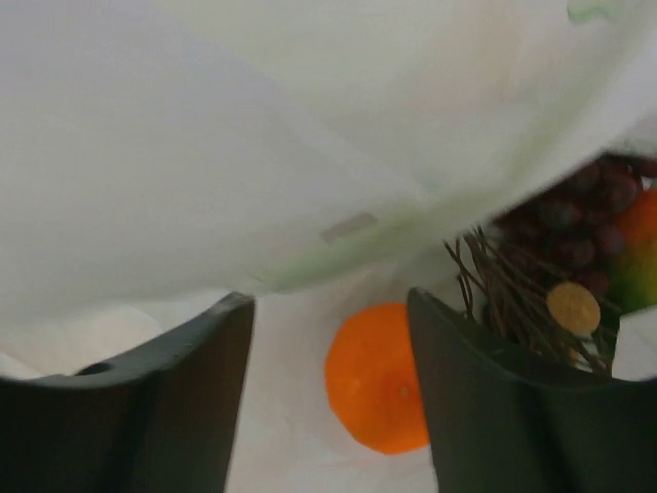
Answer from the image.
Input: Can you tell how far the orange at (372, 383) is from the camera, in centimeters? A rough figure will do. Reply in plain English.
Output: Roughly 20cm from the viewpoint.
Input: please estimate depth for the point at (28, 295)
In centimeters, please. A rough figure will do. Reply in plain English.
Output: It's 24cm away.
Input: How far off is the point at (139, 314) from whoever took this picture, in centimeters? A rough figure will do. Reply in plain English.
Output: That's 24cm.
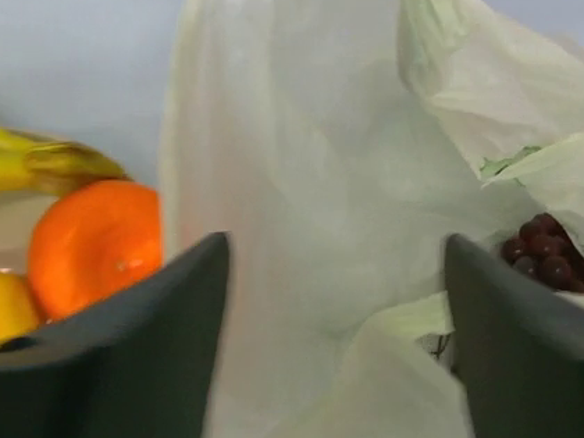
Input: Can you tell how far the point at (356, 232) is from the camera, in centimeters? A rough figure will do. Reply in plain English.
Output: Roughly 37cm from the viewpoint.
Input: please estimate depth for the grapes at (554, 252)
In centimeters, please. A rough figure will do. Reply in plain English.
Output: It's 36cm away.
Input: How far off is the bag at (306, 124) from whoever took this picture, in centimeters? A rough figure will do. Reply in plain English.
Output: That's 36cm.
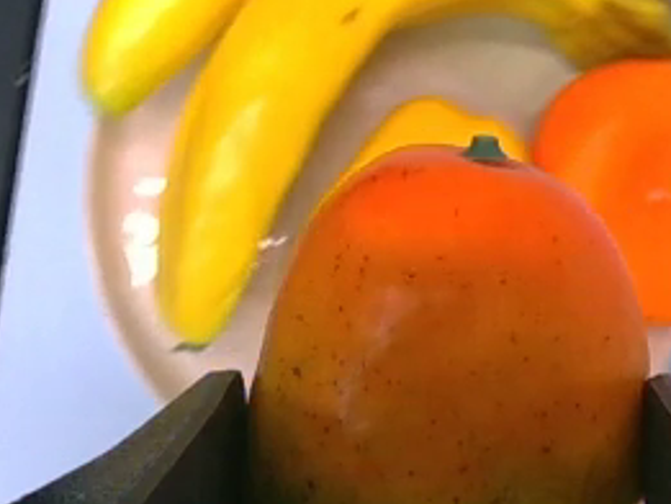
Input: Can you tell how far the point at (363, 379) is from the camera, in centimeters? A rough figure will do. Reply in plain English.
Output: Roughly 12cm from the viewpoint.
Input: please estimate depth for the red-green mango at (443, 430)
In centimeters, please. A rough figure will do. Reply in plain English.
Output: It's 12cm away.
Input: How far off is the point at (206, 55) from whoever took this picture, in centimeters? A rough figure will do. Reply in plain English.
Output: That's 30cm.
